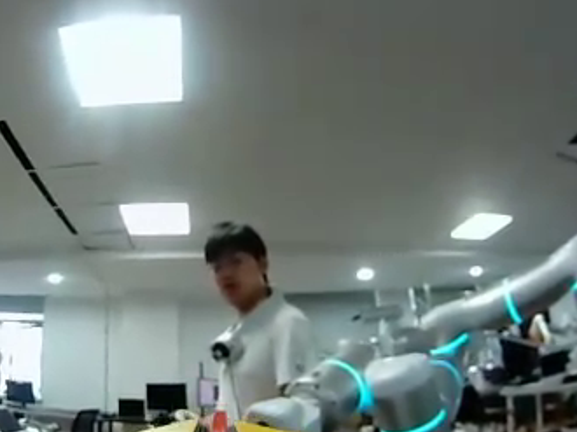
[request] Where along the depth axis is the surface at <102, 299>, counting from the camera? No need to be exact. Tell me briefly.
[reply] Roughly 15 feet from the viewpoint.
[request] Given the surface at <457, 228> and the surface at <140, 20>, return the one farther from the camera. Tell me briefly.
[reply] The surface at <457, 228> is further.
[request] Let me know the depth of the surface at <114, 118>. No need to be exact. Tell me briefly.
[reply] 7 feet, roughly.
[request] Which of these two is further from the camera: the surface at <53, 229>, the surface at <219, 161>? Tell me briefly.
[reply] My answer is the surface at <53, 229>.
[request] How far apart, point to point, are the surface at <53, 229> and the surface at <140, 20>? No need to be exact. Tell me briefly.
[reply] About 8 feet.
